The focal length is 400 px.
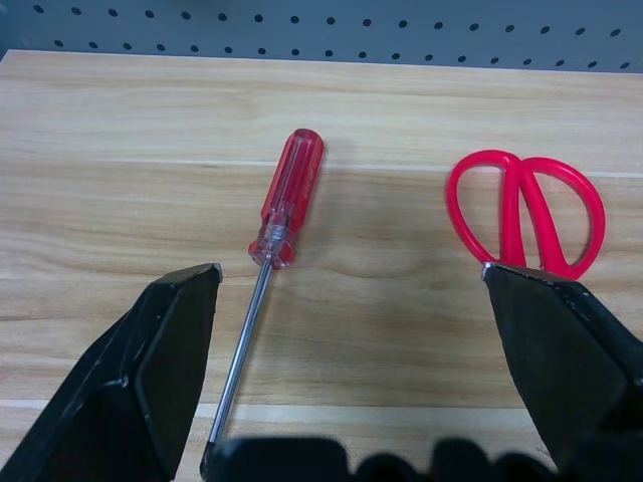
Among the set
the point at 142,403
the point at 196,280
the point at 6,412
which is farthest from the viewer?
the point at 6,412

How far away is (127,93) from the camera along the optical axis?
268 millimetres

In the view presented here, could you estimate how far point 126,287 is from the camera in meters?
0.195

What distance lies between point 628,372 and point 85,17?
35.7 cm

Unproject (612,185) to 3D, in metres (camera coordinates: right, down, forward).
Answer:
(0.178, -0.035, 0.236)

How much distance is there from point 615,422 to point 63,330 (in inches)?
8.20

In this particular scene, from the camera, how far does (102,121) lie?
0.833 ft

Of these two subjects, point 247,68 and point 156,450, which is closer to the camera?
point 156,450

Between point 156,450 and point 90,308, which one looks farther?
point 90,308

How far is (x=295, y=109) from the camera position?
26.2 centimetres

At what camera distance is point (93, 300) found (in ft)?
0.627

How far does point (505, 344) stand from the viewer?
0.094 m

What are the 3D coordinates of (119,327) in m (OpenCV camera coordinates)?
(-0.035, 0.015, 0.068)

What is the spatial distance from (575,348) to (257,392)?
135 mm

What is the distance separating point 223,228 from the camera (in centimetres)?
21.4

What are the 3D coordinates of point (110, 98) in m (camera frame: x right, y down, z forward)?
(-0.143, -0.098, 0.265)

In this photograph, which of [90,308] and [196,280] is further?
[90,308]

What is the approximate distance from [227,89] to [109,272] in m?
0.147

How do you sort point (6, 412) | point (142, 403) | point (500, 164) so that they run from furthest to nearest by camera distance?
point (500, 164), point (6, 412), point (142, 403)

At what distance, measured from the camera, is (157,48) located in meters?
0.289

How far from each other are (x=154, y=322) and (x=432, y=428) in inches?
5.73

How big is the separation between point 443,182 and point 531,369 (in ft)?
0.558

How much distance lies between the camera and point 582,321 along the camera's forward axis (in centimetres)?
6.8
